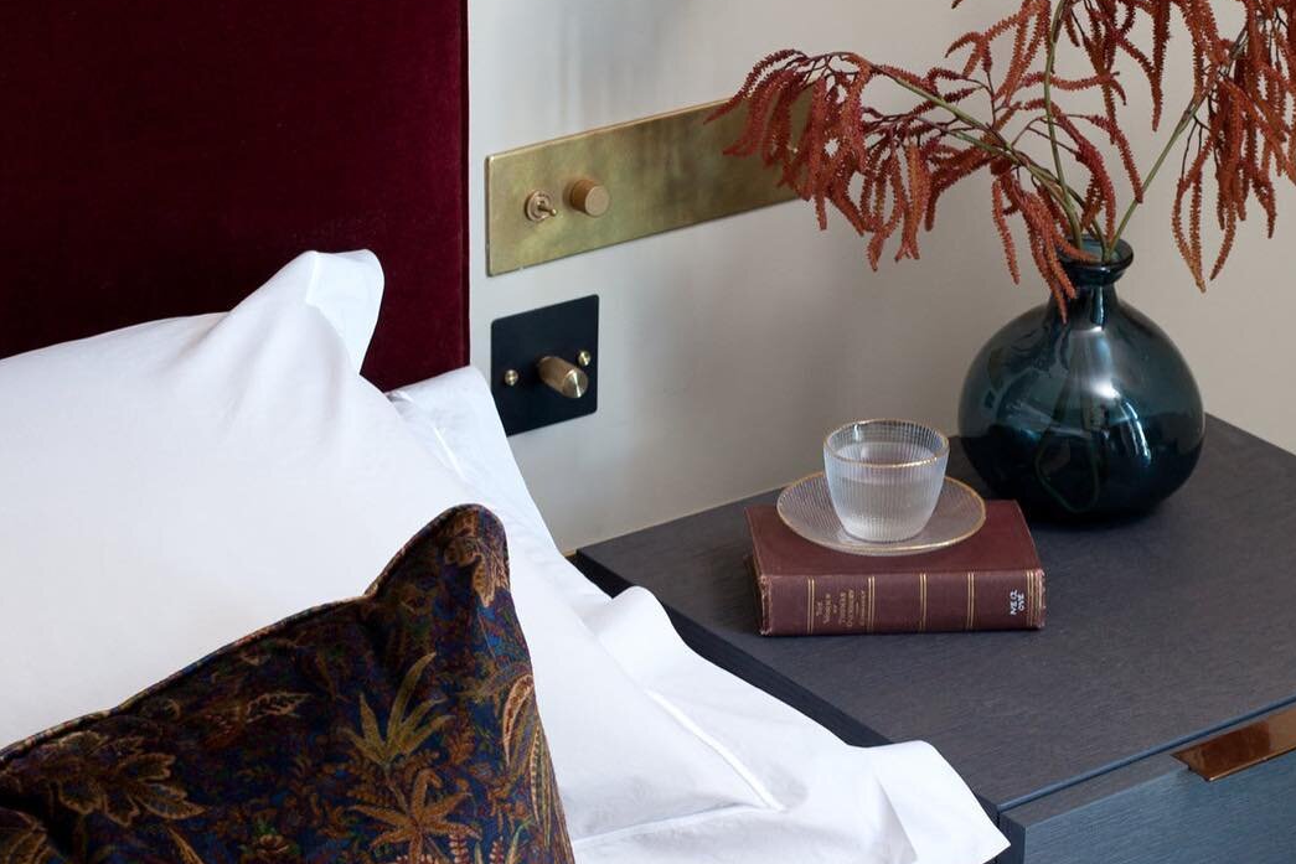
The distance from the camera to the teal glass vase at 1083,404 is 261.1 centimetres.
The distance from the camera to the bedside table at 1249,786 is 246.8 centimetres.
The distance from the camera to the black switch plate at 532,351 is 267.0 centimetres.
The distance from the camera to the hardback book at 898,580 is 252.2 centimetres.
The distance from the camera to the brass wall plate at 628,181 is 266.6 centimetres.
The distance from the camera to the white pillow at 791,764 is 227.9 centimetres.
